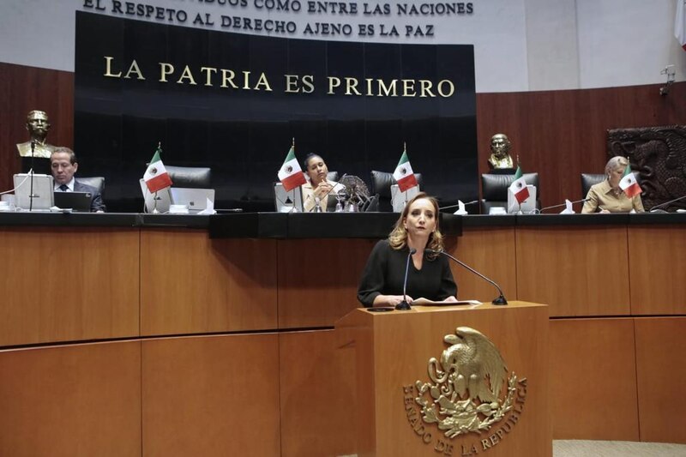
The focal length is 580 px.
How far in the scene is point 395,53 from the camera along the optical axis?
23.8 feet

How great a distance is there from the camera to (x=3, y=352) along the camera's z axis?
2.82 metres

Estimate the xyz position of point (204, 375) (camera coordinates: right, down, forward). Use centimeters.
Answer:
(-76, 81, 320)

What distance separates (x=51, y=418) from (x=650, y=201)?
22.4 ft

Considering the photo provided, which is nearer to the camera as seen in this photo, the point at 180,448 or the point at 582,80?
the point at 180,448

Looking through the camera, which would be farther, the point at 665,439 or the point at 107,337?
the point at 665,439

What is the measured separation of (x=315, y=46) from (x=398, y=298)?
16.7 ft

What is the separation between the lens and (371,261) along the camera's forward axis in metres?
2.84

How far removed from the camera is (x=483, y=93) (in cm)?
764

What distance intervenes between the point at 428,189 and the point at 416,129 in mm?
774

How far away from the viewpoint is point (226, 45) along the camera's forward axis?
21.9ft

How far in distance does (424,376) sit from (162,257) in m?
1.65

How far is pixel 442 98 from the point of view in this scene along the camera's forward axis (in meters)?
7.29

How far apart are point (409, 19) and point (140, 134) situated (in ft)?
12.4

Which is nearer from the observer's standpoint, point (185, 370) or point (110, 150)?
point (185, 370)

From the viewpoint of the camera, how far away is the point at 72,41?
6.28 metres

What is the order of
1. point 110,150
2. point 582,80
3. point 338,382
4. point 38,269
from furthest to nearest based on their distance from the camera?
point 582,80 → point 110,150 → point 338,382 → point 38,269

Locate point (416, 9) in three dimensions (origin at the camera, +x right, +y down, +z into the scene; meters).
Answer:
(0.97, -2.88, 7.69)

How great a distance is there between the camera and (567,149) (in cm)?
752

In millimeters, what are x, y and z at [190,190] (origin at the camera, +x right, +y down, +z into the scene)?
(-1076, -267, 4125)

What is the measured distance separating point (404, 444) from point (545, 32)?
6.92m

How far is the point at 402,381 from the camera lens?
2.19m

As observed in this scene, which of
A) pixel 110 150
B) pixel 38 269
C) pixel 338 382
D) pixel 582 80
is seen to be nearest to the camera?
pixel 38 269
